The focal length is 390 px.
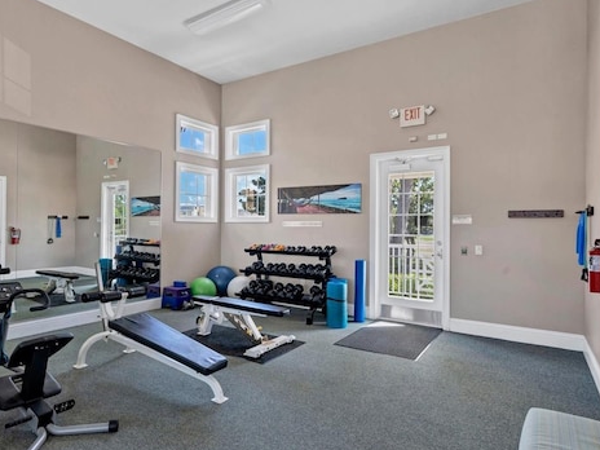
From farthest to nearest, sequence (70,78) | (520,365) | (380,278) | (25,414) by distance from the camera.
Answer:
(380,278) > (70,78) > (520,365) > (25,414)

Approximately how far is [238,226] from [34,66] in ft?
12.5

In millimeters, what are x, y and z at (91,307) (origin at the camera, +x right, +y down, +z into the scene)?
(-2892, 1135, 5196)

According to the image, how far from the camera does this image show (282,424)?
8.82 feet

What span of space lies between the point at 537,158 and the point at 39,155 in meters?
5.94

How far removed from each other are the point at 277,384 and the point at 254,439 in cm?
86

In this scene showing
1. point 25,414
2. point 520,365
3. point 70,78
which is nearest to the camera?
point 25,414

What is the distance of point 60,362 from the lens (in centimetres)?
360

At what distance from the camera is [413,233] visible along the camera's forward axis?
562cm

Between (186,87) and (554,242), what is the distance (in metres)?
5.68

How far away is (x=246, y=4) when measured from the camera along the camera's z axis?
15.0 ft

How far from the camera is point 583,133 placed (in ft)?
15.1

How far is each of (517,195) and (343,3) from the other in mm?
3083

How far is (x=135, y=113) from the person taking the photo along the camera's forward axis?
5.66m

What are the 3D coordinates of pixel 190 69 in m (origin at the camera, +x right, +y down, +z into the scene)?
(-1.86, -2.64, 6.52)

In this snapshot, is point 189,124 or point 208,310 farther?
point 189,124

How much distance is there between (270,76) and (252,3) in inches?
84.5

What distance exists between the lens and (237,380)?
338 cm

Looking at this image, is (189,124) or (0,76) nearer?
(0,76)

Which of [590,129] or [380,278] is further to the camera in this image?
[380,278]

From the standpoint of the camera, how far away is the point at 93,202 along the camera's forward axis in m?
5.27

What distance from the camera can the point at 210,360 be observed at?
117 inches

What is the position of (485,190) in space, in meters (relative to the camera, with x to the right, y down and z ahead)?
(2.26, -0.42, 5.09)
